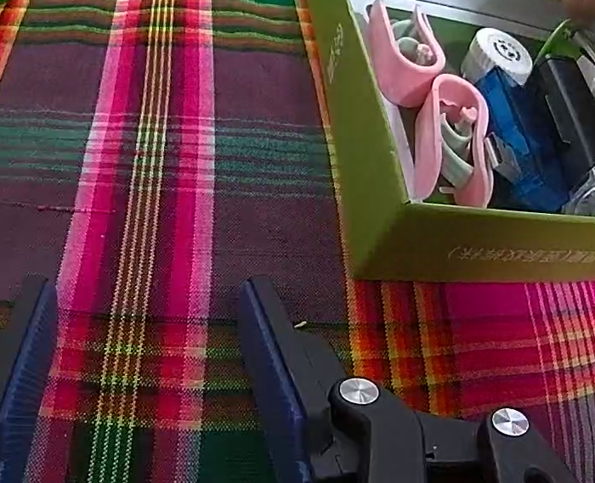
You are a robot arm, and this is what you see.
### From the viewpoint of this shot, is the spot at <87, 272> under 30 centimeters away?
yep

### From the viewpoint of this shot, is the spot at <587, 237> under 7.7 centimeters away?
nope

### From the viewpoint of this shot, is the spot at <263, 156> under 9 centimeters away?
nope

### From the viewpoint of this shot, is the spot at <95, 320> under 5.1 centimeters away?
nope

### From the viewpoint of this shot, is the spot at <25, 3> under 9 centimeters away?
nope

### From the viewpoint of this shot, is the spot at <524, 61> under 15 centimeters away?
nope

